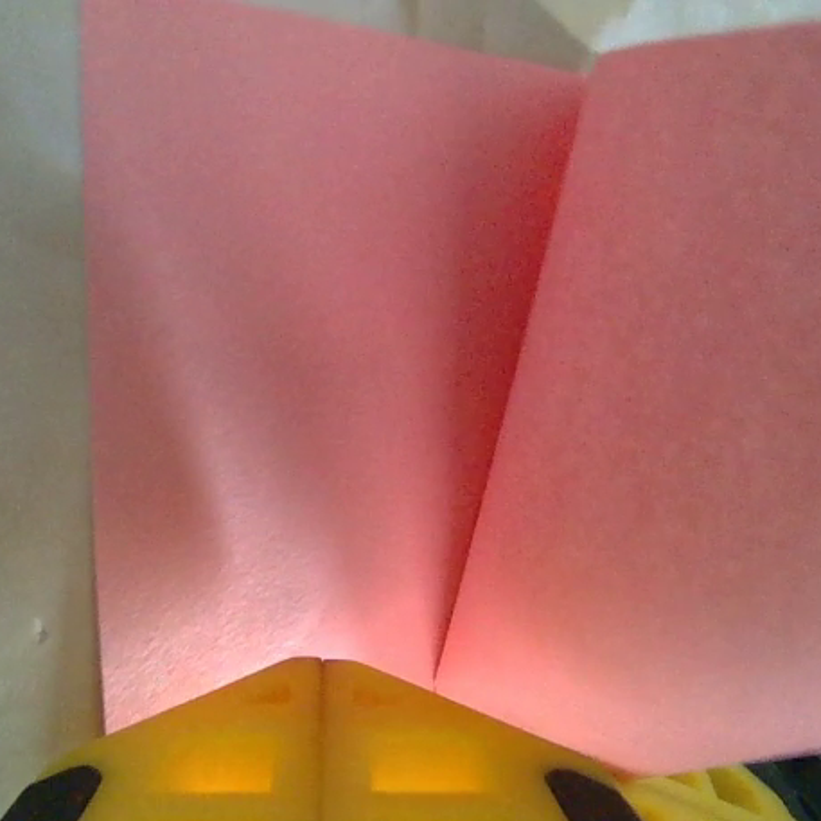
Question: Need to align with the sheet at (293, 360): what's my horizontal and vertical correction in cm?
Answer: left 0.3, up 4.6

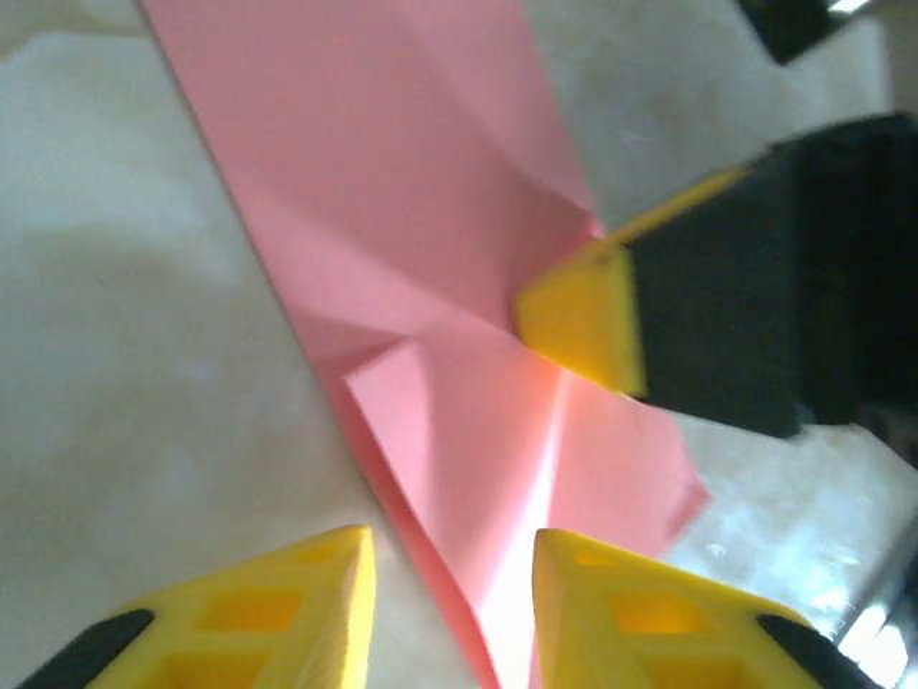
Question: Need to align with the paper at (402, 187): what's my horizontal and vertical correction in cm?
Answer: left 1.3, up 4.7

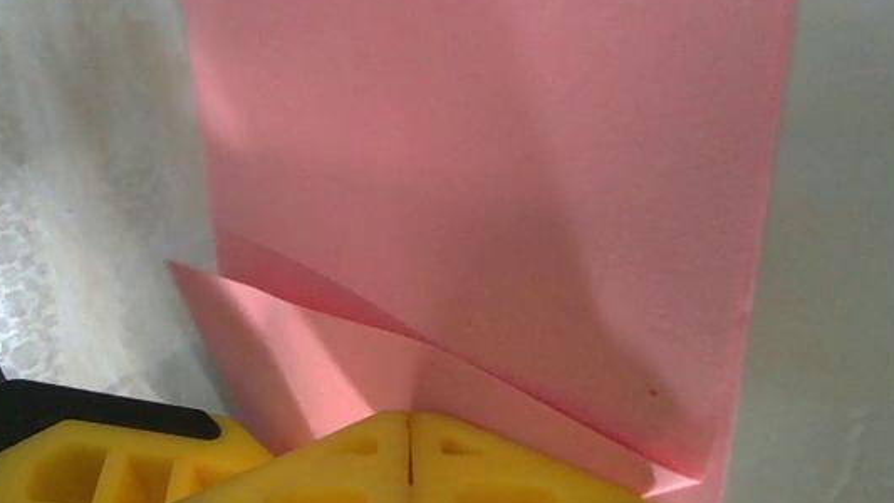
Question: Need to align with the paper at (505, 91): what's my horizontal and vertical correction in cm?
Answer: right 1.0, up 5.2

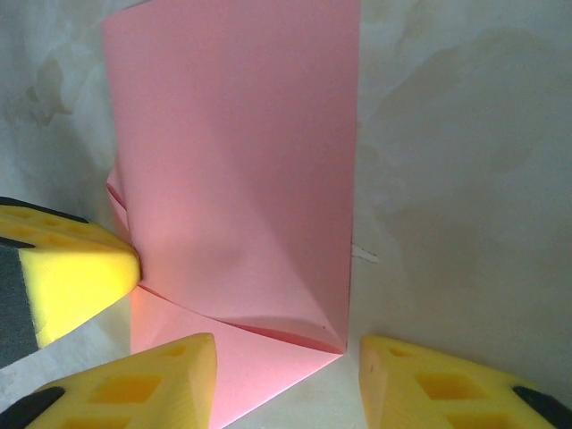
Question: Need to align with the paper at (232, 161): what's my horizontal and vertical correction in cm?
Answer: left 1.7, up 4.2

